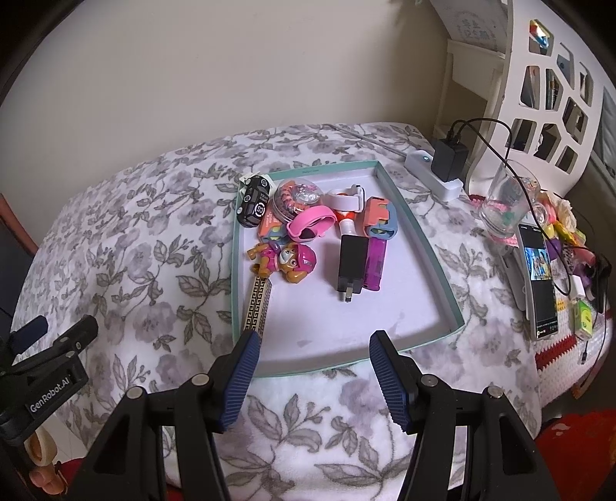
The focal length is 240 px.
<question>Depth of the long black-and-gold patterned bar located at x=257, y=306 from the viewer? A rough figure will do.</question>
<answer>0.24 m</answer>
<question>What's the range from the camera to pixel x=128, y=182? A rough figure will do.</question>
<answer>0.47 m</answer>
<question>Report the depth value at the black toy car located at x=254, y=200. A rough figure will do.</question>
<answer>0.30 m</answer>
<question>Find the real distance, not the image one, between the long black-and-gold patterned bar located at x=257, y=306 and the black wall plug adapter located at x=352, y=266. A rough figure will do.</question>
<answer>0.11 m</answer>
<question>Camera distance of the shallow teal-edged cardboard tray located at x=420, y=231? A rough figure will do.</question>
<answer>0.27 m</answer>
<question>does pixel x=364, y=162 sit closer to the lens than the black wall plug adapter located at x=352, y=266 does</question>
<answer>No</answer>
